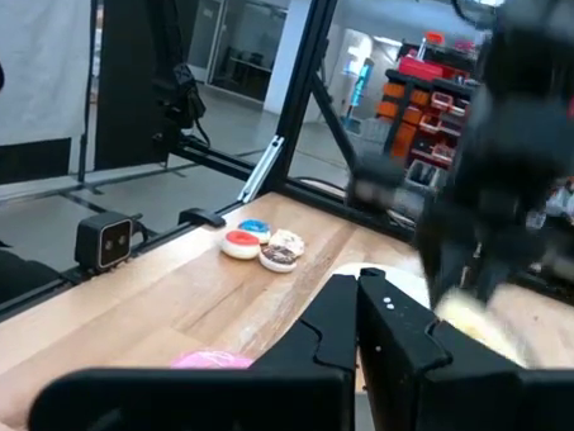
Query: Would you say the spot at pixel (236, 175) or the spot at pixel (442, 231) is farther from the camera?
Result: The more distant is the spot at pixel (236, 175).
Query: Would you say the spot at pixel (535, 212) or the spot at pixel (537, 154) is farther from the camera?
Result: The more distant is the spot at pixel (535, 212).
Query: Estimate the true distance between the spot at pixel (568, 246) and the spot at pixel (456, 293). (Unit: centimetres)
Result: Close to 7.7 centimeters.
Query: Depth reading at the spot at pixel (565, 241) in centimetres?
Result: I'd estimate 24.3 centimeters.
